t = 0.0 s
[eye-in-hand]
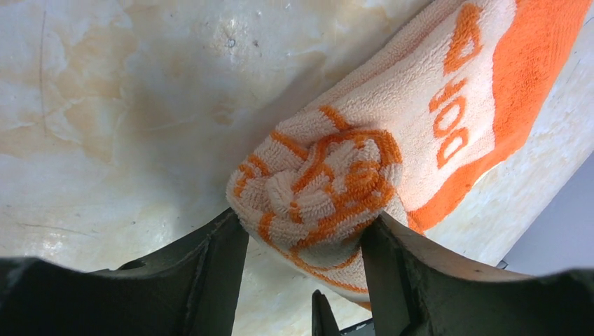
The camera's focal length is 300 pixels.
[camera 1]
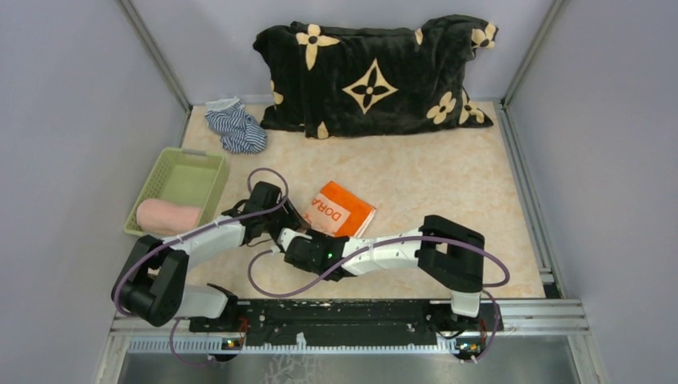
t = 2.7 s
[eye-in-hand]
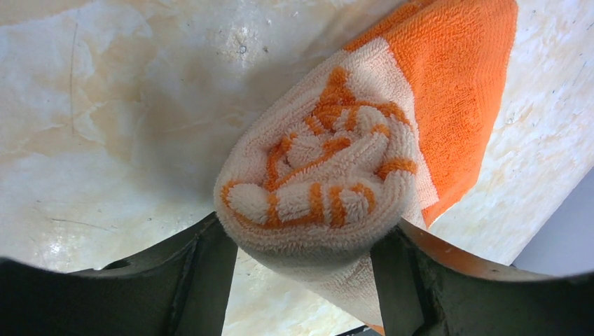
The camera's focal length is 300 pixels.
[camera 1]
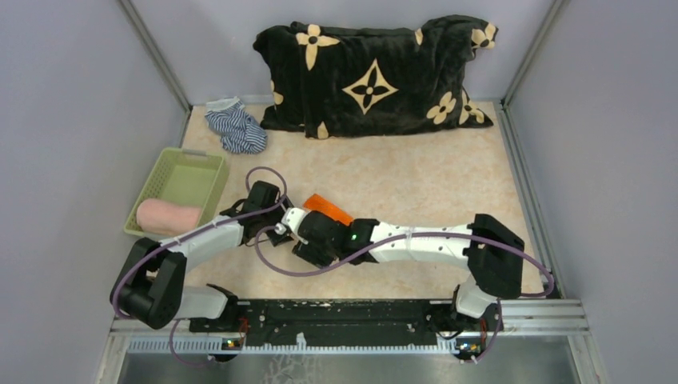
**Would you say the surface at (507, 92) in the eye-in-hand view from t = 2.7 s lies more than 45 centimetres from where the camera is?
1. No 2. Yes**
1

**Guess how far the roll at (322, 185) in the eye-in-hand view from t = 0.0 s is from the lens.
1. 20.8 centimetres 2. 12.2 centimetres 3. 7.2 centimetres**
2

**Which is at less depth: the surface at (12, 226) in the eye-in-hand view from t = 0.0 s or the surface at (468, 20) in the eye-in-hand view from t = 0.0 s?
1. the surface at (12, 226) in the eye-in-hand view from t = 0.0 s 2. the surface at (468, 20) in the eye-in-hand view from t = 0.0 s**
1

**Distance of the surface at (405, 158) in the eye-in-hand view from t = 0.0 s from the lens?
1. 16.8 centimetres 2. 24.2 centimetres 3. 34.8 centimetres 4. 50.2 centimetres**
1

